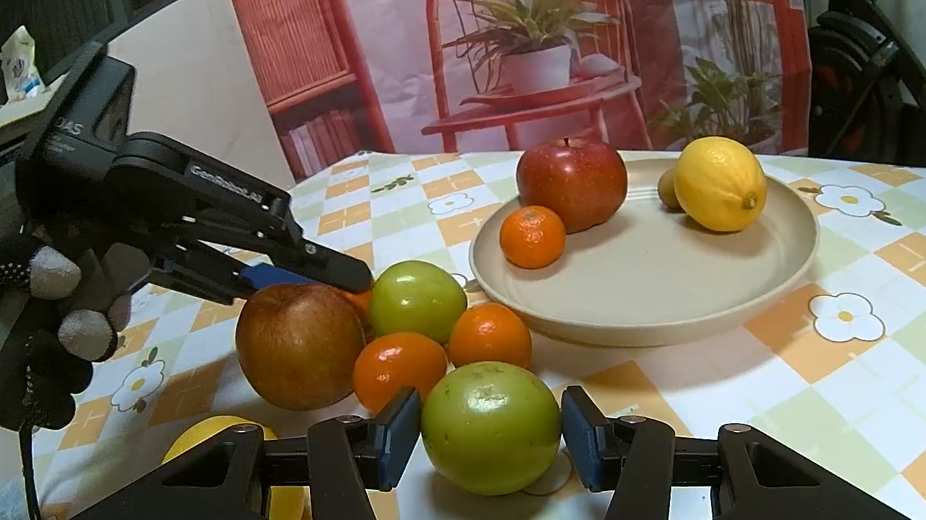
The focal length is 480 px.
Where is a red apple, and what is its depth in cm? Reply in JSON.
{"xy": [579, 177], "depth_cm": 27.4}
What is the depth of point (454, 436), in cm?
12.6
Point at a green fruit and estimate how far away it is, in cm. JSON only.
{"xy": [489, 420], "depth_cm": 12.5}
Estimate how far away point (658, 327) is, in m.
0.179
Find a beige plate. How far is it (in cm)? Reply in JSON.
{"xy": [647, 279], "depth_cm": 24.9}
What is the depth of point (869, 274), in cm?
20.3
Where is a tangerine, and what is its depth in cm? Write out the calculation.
Pixel: (532, 235)
Edge pixels: (499, 236), (565, 236)
Size in the image = 565 - 499 = 66 px
Actual size: about 3.8 cm
Depth = focal length * actual size / size in the image = 480 * 3.8 / 66 = 27.6 cm
